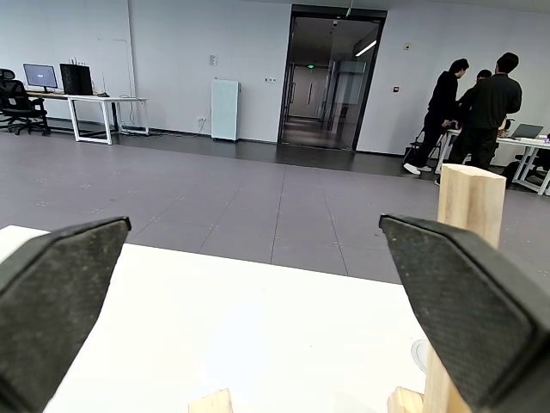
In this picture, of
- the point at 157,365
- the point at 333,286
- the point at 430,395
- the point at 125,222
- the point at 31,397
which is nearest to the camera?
the point at 31,397

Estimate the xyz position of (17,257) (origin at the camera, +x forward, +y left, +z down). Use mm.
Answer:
(66, 66, 11)

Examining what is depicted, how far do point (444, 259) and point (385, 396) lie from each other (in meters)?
0.268

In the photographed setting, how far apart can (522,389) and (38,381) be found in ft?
0.382

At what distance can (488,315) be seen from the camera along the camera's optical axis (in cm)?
6.1

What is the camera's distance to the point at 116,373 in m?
0.262

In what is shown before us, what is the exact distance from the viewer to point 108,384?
0.826ft

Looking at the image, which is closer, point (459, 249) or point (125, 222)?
point (459, 249)

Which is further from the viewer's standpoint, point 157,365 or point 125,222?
point 157,365

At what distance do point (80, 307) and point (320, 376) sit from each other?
0.270 meters

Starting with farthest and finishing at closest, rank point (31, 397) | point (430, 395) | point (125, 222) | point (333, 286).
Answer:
point (333, 286) > point (430, 395) > point (125, 222) > point (31, 397)

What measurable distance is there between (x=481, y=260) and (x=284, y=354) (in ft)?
0.923

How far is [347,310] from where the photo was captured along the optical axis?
372mm

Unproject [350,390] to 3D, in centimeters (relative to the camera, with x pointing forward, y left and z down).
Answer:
(26.8, -8.0, 17.9)

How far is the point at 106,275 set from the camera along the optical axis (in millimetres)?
92

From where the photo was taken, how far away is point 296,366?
0.945ft

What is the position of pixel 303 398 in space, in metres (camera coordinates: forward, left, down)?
(0.258, -0.031, 0.180)

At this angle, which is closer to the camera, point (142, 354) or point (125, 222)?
point (125, 222)

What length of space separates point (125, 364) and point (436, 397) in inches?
11.30

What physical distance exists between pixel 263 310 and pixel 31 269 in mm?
318

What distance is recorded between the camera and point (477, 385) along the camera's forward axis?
0.065m

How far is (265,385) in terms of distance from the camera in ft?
0.870

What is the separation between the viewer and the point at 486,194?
0.144m
